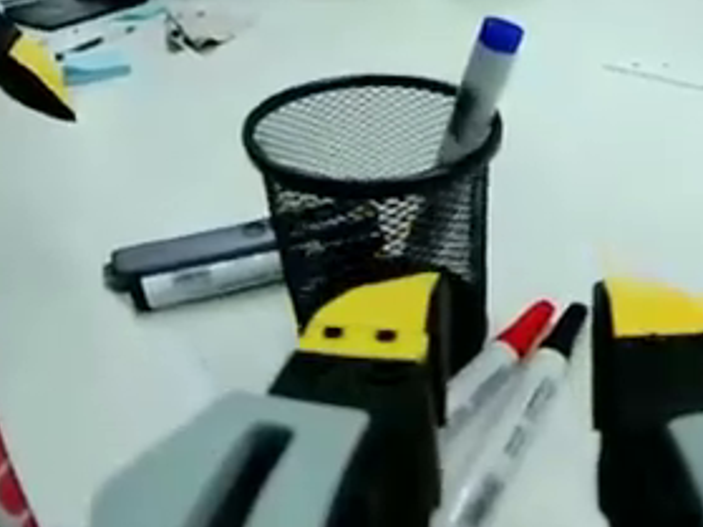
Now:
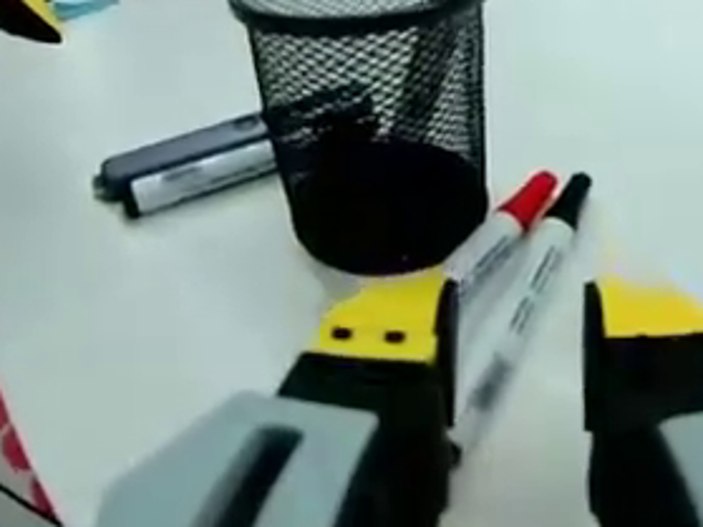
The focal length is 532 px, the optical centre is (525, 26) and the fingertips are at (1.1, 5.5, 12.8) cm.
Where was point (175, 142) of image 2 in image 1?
[184, 241]
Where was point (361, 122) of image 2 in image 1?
[367, 238]
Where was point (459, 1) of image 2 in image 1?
[466, 165]
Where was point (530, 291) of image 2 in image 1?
[523, 419]
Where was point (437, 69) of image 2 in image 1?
[442, 204]
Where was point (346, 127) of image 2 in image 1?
[352, 242]
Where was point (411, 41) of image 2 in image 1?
[419, 199]
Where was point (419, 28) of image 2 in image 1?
[427, 193]
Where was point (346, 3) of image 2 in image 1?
[358, 147]
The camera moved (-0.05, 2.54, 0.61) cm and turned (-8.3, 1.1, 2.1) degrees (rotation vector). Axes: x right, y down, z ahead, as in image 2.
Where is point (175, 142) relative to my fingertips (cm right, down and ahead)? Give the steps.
Same point in image 1: (184, 241)
Lens distortion: too large to triangulate
Estimated depth: about 20.7 cm
Right of the camera: about -16.5 cm
Down from the camera: about 5.5 cm
Offset = (right, down, depth) - fingertips = (-16.5, 5.5, 20.7) - (1.1, 5.5, 12.8) = (-17.6, 0.0, 7.9) cm
Is that point where the fingertips would close? no
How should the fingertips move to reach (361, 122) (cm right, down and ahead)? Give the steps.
Same point in image 1: (367, 238)
Lens distortion: too large to triangulate
Estimated depth: about 14.5 cm
Right of the camera: about -4.7 cm
Down from the camera: about 2.7 cm
Offset = (right, down, depth) - fingertips = (-4.7, 2.7, 14.5) - (1.1, 5.5, 12.8) = (-5.8, -2.8, 1.7) cm
Is that point where the fingertips would close? no
